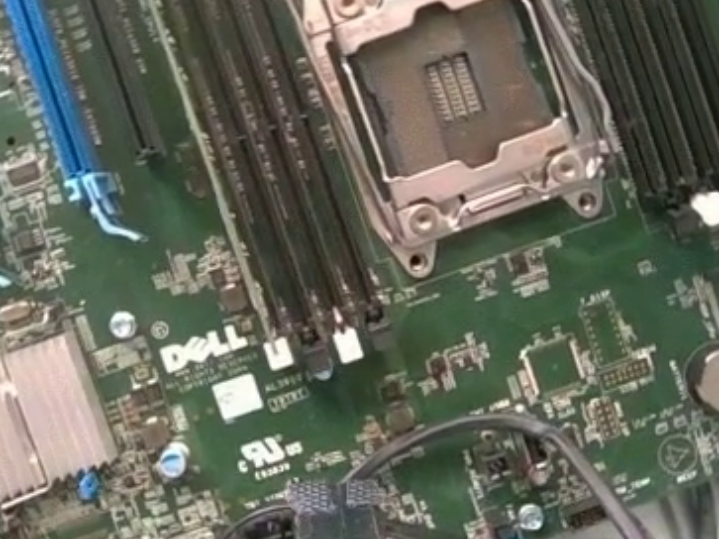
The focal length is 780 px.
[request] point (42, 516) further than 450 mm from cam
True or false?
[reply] false
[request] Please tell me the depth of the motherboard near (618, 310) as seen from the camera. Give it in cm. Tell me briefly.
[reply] The camera is separated from the motherboard near (618, 310) by 25.3 cm.
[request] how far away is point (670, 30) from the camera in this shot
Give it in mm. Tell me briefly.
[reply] In this image, the depth of point (670, 30) is roughly 243 mm.
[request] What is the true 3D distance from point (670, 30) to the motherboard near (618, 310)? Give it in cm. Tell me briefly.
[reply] The real-world distance between point (670, 30) and the motherboard near (618, 310) is approximately 8.8 cm.
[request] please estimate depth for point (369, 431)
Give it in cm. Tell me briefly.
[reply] The distance between the lens and point (369, 431) is 24.9 cm.
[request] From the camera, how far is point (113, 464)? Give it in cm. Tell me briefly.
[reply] The distance from the camera to point (113, 464) is 24.2 cm.
